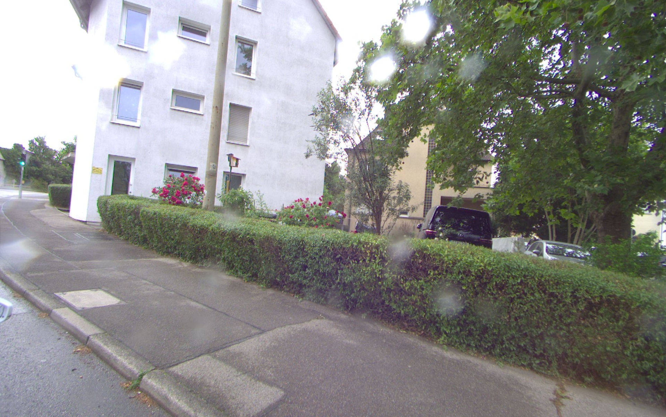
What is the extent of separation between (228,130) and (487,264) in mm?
12728

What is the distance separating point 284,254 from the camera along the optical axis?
5.30m

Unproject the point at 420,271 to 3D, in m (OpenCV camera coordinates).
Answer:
(1.07, 0.65, 4.27)

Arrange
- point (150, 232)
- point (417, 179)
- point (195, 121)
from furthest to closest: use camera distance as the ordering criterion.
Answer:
point (417, 179)
point (195, 121)
point (150, 232)

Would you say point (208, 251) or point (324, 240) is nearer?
point (324, 240)

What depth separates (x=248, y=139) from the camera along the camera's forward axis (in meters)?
14.4

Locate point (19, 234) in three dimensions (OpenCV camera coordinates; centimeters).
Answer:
(-799, 40, 869)

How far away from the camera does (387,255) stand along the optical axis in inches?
169

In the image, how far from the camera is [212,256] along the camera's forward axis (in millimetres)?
6718

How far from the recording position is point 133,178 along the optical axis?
1283cm

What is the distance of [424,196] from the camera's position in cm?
2623

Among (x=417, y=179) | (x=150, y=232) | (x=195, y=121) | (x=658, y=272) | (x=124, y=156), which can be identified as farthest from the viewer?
(x=417, y=179)

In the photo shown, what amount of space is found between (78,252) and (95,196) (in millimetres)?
6092

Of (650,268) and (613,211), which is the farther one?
(613,211)

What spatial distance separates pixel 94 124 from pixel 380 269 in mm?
12745

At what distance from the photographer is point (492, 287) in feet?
11.8

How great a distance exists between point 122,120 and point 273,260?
35.7 feet

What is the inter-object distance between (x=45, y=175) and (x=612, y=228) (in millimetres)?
81377

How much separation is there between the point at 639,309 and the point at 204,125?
1384 cm

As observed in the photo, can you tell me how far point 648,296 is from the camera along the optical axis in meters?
2.92

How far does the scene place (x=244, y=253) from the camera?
5966 mm

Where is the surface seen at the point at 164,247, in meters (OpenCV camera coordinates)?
(-3.99, 0.67, 8.01)
